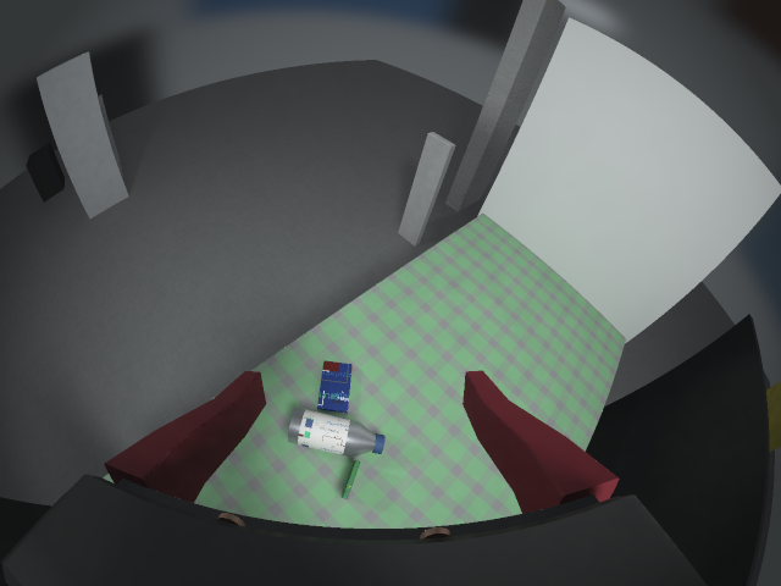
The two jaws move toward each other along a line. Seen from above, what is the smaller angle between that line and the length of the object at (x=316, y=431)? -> About 9 degrees
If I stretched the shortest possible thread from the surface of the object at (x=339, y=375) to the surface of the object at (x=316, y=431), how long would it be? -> About 14mm
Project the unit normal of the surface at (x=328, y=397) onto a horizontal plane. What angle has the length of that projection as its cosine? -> About 90 degrees
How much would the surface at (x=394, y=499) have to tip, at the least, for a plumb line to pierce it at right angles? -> About 0 degrees
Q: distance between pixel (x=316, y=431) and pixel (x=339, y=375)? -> About 116mm
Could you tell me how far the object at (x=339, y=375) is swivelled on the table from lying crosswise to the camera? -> About 88 degrees
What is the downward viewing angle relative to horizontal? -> About 52 degrees
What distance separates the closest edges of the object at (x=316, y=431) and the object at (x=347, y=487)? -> About 6mm
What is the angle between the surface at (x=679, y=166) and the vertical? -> About 0 degrees
